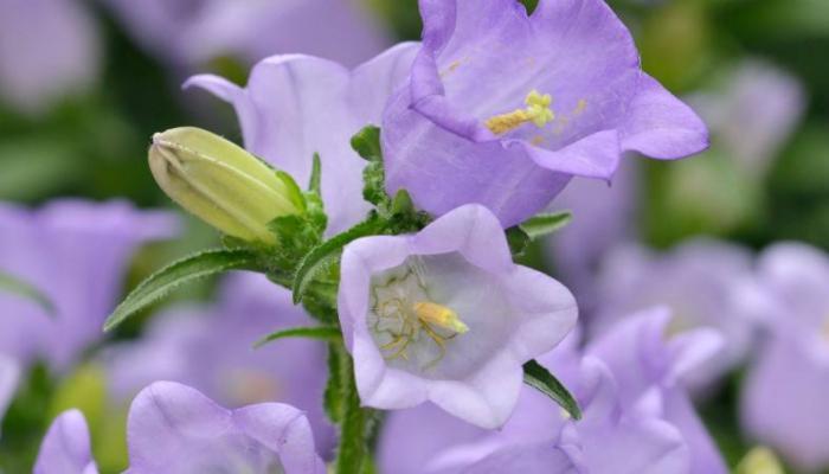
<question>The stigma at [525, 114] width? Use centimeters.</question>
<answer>It measures about 0.6 cm.</answer>
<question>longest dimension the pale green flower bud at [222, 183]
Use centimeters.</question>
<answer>I'd say 2.9 cm.</answer>
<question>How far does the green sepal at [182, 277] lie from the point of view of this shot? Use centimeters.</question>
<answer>The camera is 47.6 cm from the green sepal at [182, 277].</answer>
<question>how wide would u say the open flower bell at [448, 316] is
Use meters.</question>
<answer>I'd say 0.040 m.</answer>
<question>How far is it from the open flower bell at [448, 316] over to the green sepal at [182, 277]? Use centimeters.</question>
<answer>Roughly 4.8 cm.</answer>
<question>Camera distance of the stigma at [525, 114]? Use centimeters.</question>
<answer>It's about 48.2 cm away.</answer>
